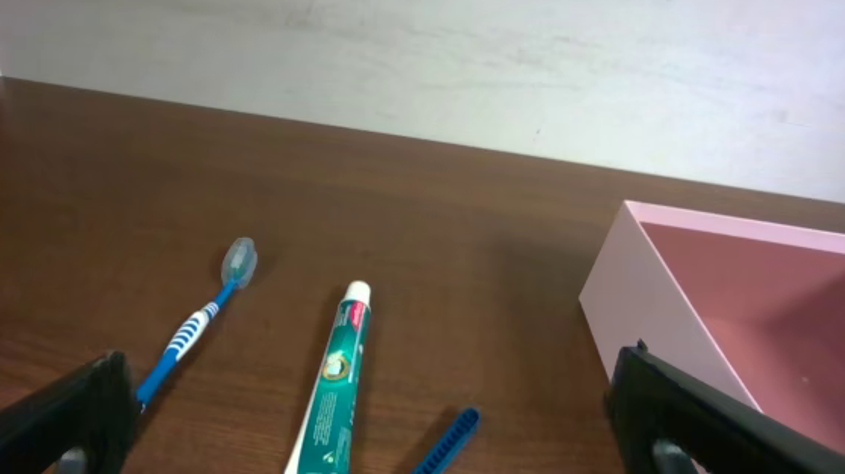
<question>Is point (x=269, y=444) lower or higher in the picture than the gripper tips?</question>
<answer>Lower</answer>
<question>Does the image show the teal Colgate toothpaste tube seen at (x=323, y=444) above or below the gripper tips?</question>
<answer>Below</answer>
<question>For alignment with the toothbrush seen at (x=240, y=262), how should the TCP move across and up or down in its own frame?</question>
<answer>Left 97 mm, then down 120 mm</answer>
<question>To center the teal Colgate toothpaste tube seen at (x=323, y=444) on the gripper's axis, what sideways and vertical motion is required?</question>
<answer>Left 27 mm, then down 145 mm</answer>
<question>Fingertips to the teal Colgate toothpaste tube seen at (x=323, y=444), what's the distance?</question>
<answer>~176 mm</answer>
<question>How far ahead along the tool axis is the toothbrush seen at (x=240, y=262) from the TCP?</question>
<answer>~223 mm</answer>
